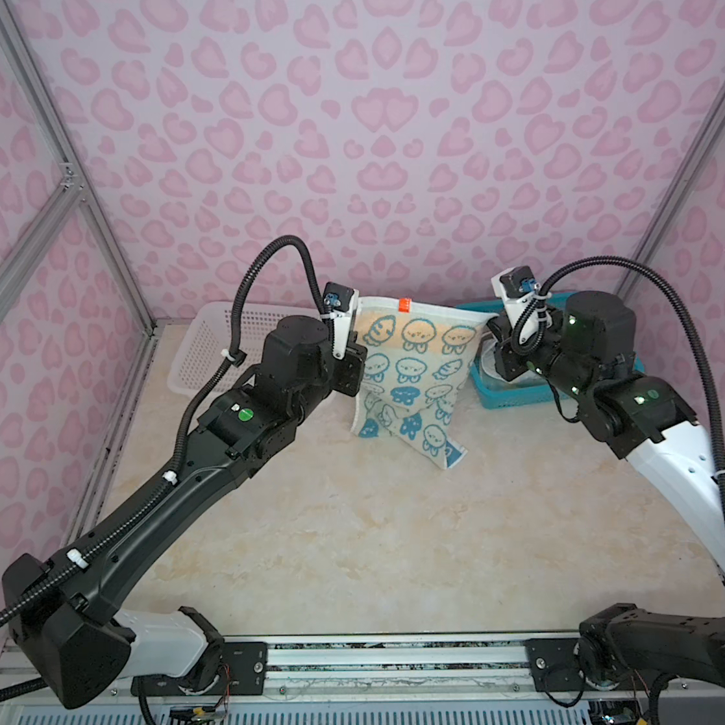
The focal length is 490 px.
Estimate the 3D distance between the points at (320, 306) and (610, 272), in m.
0.892
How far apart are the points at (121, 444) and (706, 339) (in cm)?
121.2
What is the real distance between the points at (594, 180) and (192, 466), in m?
0.948
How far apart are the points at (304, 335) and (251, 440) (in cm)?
12.2
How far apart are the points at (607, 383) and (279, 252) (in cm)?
37.4
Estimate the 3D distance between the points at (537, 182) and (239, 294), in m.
0.774
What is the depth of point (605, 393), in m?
0.510
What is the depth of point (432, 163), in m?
0.968
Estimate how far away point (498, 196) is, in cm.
102.4
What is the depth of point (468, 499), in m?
0.928
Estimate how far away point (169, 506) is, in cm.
44.8
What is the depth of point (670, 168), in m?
0.965
